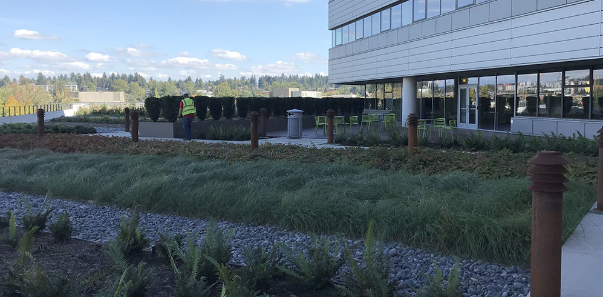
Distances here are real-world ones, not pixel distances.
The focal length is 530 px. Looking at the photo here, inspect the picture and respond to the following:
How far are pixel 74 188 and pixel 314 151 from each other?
529cm

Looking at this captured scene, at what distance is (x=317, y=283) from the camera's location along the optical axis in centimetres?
418

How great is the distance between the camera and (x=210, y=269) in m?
4.33

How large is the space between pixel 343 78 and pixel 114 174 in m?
28.1

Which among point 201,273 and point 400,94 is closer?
point 201,273

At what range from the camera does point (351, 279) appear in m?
4.02

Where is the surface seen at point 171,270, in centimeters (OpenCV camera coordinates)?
(-116, 108, 471)

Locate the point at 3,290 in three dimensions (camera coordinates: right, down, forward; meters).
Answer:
(-2.30, 1.10, 4.11)

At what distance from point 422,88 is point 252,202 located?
25.0 meters

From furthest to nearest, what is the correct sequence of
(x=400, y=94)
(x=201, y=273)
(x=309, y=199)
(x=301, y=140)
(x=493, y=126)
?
1. (x=400, y=94)
2. (x=493, y=126)
3. (x=301, y=140)
4. (x=309, y=199)
5. (x=201, y=273)

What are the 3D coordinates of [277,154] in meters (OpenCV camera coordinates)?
(-0.53, 0.13, 11.59)

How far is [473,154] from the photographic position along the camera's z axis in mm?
11402

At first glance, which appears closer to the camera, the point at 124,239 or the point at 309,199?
the point at 124,239

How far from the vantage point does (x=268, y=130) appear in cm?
2525

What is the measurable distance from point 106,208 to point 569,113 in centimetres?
1754

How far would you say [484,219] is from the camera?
17.6ft

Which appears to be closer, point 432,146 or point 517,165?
point 517,165

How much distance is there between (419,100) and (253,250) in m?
27.1

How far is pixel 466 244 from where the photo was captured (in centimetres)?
513

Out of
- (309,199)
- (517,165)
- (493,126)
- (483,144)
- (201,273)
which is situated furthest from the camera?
(493,126)

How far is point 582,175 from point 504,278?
4899 millimetres

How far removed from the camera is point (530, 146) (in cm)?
1288

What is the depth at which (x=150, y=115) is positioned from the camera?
2222 centimetres
